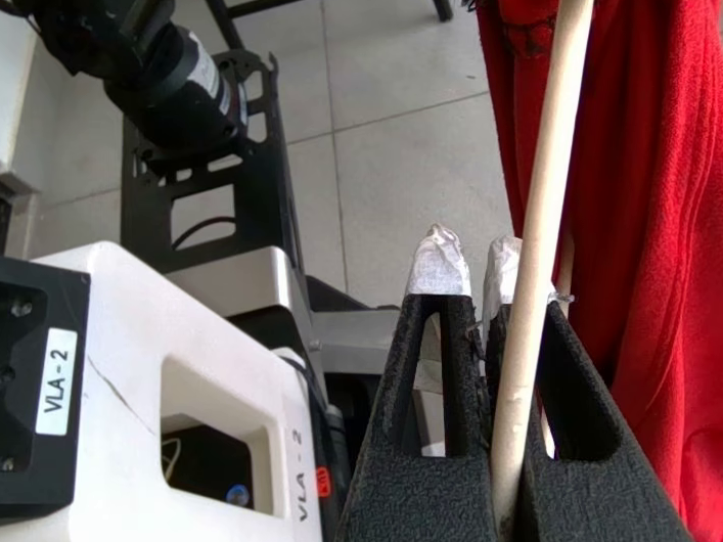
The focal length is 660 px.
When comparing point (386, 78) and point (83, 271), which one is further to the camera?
point (386, 78)

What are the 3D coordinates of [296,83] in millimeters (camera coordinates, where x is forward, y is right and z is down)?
(1325, -124, -369)

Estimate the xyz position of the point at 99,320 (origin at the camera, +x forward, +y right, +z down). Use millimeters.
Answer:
(278, -105, 20)

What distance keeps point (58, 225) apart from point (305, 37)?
611 mm

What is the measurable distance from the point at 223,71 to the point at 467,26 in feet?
2.449

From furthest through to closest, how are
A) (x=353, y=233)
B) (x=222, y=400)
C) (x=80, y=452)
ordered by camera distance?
(x=353, y=233) → (x=222, y=400) → (x=80, y=452)

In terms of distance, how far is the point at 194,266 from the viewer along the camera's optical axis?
562 millimetres

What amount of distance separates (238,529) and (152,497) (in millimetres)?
81

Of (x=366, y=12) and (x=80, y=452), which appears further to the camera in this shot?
(x=366, y=12)

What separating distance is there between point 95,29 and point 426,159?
0.738 m

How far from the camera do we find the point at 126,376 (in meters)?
0.285

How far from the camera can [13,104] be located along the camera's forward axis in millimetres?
1375

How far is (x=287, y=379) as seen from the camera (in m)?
0.475

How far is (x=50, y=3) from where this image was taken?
17.51 inches

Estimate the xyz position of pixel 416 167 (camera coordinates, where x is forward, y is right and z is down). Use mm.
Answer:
(1141, 99, -178)

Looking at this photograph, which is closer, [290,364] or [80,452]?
[80,452]

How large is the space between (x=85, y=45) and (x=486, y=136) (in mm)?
765

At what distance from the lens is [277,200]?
571 mm

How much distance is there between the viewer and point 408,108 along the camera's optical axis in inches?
47.20

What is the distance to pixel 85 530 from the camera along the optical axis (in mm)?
240

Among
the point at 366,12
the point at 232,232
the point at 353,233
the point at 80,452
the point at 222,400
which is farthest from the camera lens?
the point at 366,12

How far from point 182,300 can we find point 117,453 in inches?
3.97

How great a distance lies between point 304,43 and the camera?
4.465 feet
